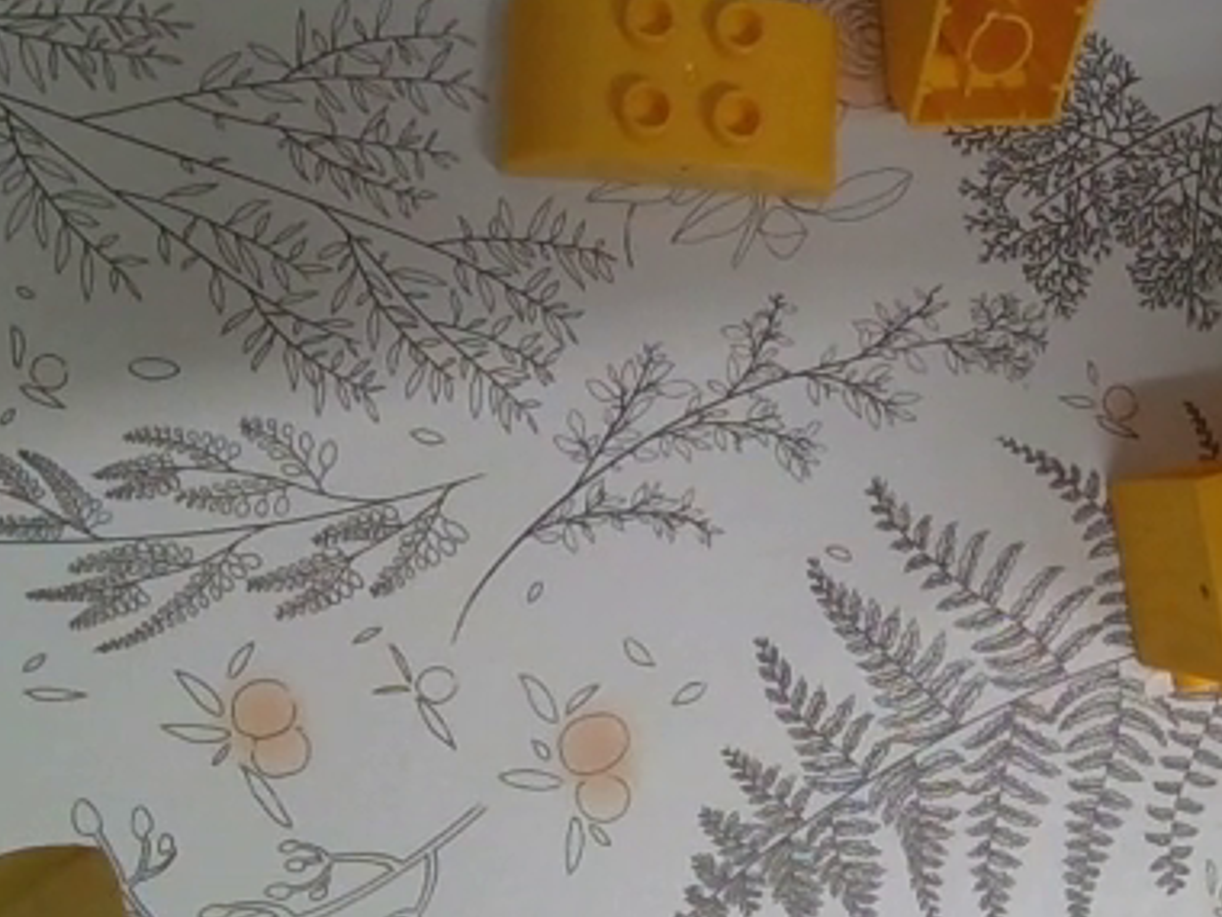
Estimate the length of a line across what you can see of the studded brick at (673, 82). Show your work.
Physical size: about 6.2 cm
Endpoints: (498, 69), (838, 95)
Size in pixels = sqrt((838 - 498)^2 + (95 - 69)^2) = 341 px
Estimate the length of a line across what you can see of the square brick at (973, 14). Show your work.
Physical size: about 3.9 cm
Endpoints: (882, 14), (1091, 14)
Size in pixels = 1091 - 882 = 209 px
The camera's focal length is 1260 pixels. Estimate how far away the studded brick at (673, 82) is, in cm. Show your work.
Distance = focal length * physical size / size in pixels = 1260 * 6.2 / 341 = 22.9 cm
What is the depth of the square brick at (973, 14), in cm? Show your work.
Distance = focal length * physical size / size in pixels = 1260 * 3.9 / 209 = 23.5 cm
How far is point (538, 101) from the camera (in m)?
0.220
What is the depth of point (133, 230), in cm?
21.5
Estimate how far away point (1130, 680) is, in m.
0.255
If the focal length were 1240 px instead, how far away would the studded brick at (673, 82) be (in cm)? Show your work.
Distance = focal length * physical size / size in pixels = 1240 * 6.2 / 341 = 22.5 cm
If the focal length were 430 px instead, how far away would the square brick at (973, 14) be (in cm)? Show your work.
Distance = focal length * physical size / size in pixels = 430 * 3.9 / 209 = 8.0 cm
